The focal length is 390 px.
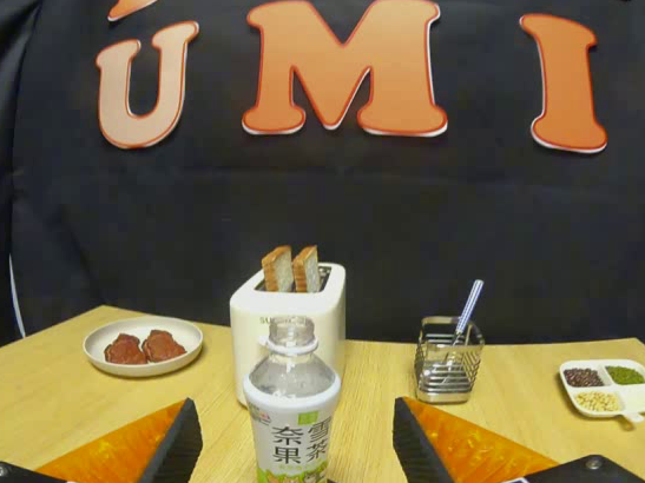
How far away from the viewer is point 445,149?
590mm

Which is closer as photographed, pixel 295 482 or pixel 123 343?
pixel 295 482

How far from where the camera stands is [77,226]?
0.843 metres

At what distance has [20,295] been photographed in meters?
0.946

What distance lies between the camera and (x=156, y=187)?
750 mm

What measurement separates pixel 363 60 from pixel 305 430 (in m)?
0.634

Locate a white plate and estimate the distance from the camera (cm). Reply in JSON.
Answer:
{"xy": [144, 346], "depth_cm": 54.0}

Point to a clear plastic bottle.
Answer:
(294, 432)

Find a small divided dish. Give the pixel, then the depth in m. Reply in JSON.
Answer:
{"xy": [611, 386], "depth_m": 0.371}

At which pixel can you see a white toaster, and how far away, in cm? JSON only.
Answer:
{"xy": [258, 317], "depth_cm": 39.2}

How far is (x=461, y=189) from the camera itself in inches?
23.33

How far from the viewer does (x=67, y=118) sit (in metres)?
0.822

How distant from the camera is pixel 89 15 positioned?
0.791 m

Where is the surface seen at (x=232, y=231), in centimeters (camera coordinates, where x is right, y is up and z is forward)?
(-16.7, 2.2, 70.7)

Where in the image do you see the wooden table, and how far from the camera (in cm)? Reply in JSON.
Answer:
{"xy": [4, 422], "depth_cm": 29.9}

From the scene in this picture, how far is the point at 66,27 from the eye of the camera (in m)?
0.819

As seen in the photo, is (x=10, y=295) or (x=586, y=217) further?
(x=10, y=295)

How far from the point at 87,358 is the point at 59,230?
1.781 ft

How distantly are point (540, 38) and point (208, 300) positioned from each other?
875 millimetres

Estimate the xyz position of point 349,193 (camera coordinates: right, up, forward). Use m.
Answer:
(0.045, 0.091, 0.637)

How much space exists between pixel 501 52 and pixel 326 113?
13.50 inches

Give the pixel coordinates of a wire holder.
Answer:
[448, 362]
